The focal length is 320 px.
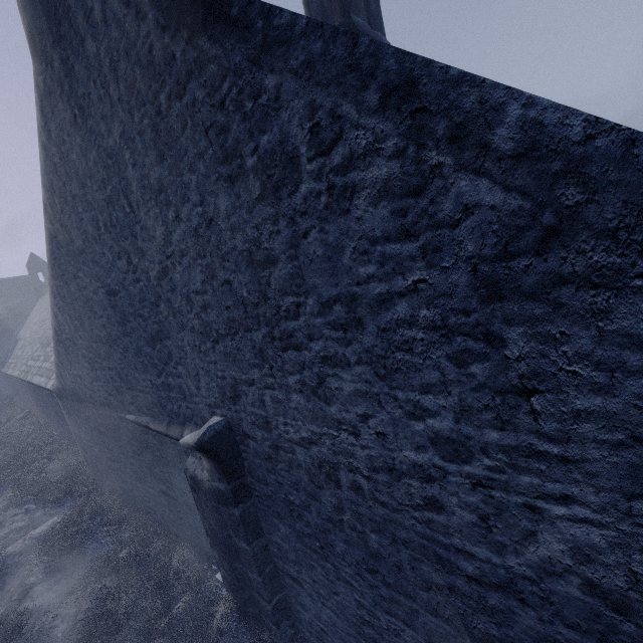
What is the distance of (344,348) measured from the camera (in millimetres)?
2121

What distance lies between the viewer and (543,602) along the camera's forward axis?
5.58ft

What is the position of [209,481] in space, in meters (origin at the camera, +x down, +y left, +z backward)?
(1.96, 1.37, -3.94)

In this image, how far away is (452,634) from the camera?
2.24m

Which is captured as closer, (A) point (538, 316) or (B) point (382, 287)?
(A) point (538, 316)

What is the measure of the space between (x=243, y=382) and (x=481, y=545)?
225 cm

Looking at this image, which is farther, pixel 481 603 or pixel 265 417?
pixel 265 417

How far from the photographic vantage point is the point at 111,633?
4809 millimetres

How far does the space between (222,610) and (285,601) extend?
46.9 inches

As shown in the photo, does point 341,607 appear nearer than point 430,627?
No

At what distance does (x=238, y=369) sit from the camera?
10.4 ft

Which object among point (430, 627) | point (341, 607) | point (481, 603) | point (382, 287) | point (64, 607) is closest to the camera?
point (382, 287)

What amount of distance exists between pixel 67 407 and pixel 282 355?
349 inches

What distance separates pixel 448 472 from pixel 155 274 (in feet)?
12.1

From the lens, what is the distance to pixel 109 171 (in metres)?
3.88

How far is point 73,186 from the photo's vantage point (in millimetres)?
4645

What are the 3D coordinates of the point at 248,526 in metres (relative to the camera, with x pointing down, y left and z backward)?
(2.43, 0.86, -3.80)

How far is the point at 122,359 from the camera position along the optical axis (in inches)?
213

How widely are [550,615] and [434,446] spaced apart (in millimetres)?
1009

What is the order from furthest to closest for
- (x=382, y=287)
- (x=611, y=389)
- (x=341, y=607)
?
(x=341, y=607)
(x=382, y=287)
(x=611, y=389)

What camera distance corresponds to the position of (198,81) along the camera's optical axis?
2.33 metres

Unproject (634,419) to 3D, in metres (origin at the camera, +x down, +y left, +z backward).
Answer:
(0.37, -1.18, -1.22)

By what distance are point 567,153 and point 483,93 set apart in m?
0.41
